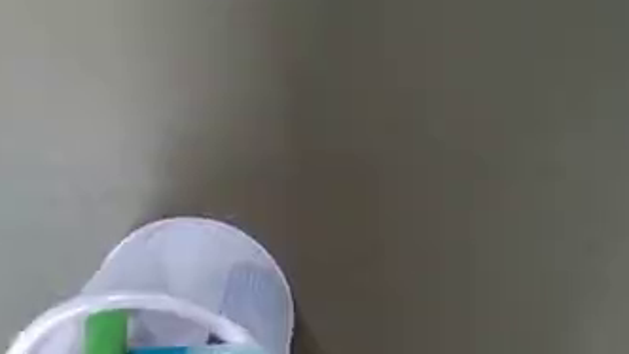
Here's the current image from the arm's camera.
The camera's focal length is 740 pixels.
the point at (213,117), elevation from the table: 0.000 m.
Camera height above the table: 0.276 m.
